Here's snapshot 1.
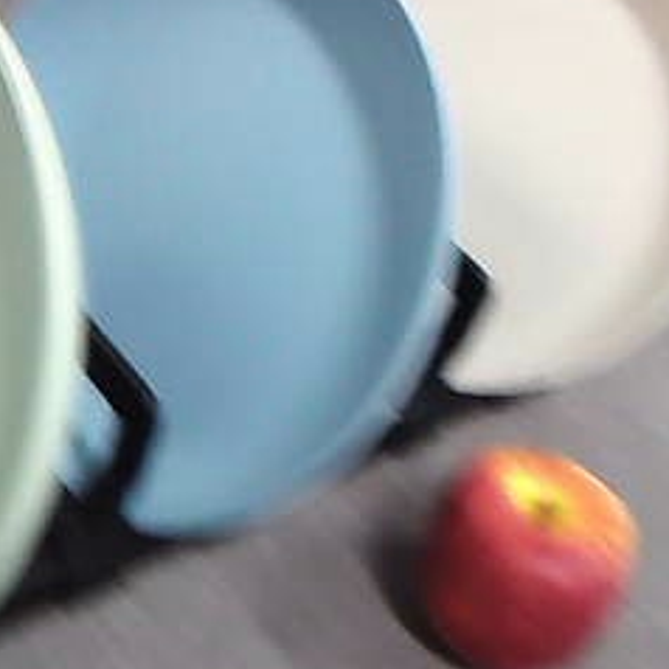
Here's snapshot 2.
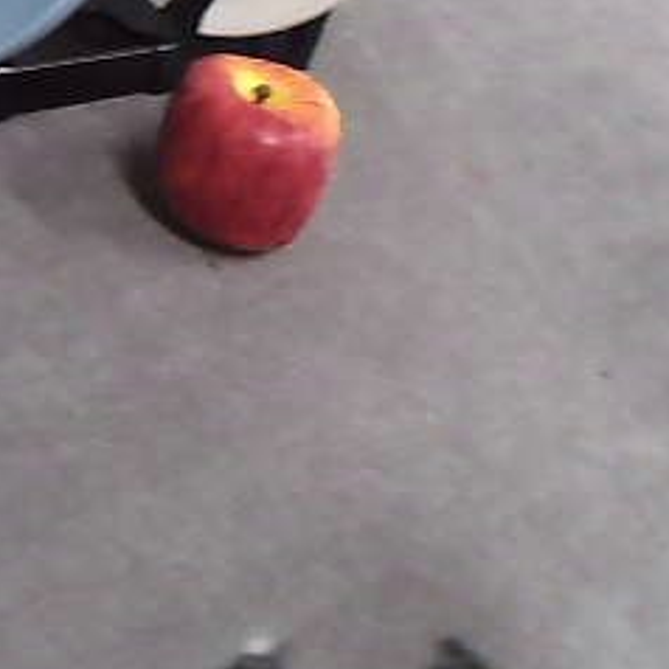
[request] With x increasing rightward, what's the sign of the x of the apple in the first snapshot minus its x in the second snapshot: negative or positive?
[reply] Positive
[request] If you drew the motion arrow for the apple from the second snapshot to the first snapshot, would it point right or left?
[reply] Right
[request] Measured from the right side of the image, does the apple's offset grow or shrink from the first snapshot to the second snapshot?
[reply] Grow
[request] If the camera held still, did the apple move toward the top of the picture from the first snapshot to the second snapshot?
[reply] Yes
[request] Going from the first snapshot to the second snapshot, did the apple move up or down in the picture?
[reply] Up
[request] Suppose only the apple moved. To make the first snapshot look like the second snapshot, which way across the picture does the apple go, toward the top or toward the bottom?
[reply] Toward the top
